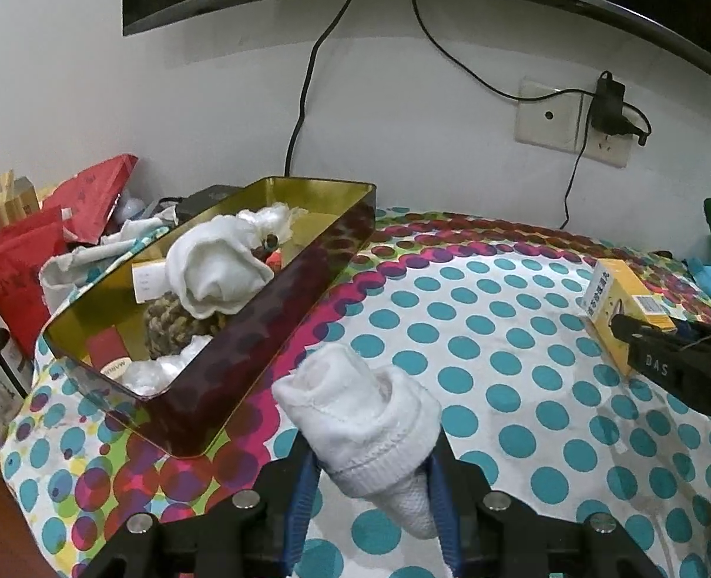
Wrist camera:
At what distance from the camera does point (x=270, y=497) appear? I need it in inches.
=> roughly 2.8 in
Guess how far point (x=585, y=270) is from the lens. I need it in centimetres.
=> roughly 35.9 cm
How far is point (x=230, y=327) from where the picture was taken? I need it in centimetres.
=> roughly 19.4 cm
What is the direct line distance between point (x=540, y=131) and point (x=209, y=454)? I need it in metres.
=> roughly 0.490 m
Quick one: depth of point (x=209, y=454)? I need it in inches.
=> roughly 7.2 in
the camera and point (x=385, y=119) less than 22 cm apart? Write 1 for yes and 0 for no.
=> 0
